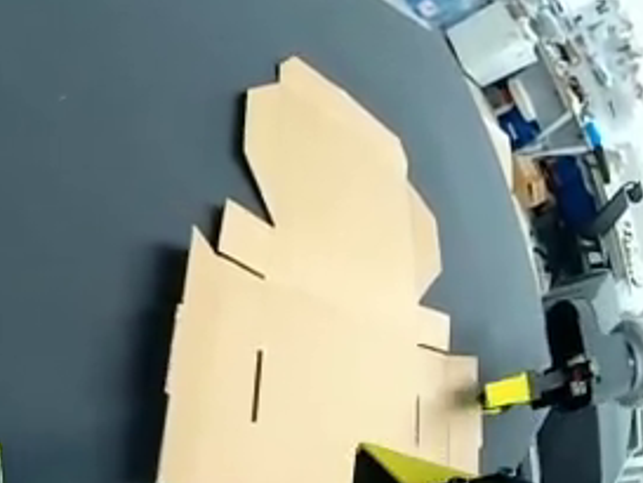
Prompt: Distance, the point at 491,239 to the point at 243,331? Measure in cm. Roughly is fine.
Response: 50

Prompt: In the actual world, the point at 601,295 is how far from the point at 262,349? Measure in cm. Roughly is fine.
Response: 169

Prompt: In terms of depth, which comes first from the camera: the point at 262,349 or the point at 601,295?
Response: point at 262,349

